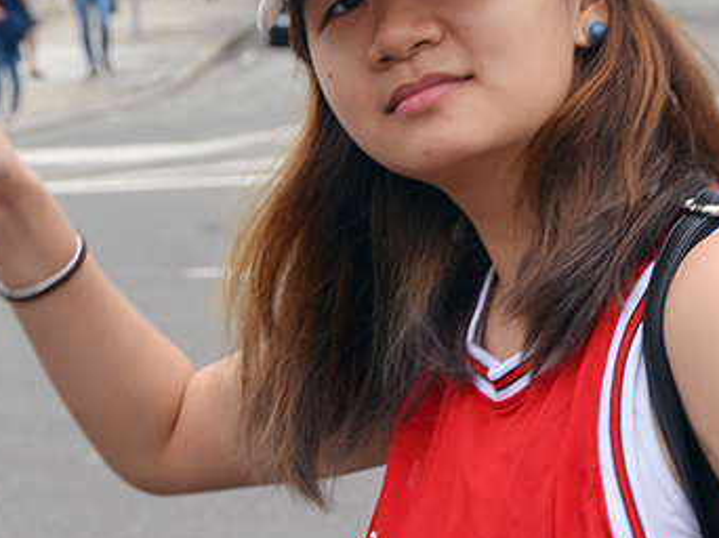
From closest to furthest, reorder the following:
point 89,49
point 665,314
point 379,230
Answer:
1. point 665,314
2. point 379,230
3. point 89,49

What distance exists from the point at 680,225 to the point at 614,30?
0.28 metres

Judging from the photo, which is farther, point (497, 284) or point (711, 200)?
point (497, 284)

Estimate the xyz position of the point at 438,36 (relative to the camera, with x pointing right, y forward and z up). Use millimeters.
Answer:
(72, 1651, 214)

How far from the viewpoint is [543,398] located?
1.60 m

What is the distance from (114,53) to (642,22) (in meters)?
21.2

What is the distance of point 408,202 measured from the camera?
2.05 m

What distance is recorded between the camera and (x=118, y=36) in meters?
24.8

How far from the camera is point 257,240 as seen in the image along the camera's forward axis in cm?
217

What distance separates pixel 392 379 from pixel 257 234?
0.32m

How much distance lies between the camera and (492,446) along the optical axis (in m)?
1.64

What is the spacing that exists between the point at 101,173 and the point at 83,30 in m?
6.87

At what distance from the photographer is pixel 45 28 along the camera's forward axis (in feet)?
85.4

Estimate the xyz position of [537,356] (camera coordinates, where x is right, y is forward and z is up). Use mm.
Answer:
(159, 1614, -78)

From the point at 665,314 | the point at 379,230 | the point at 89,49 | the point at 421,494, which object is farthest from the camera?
the point at 89,49

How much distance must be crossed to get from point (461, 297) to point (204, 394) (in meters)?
0.40

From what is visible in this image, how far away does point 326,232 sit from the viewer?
208 cm

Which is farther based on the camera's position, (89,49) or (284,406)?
(89,49)

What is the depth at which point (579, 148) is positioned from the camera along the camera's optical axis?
1.70 m

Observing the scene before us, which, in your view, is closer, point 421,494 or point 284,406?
point 421,494

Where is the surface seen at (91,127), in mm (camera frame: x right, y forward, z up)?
(-2454, 16736, 1308)

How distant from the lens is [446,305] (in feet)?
6.30

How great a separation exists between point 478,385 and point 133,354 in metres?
0.53
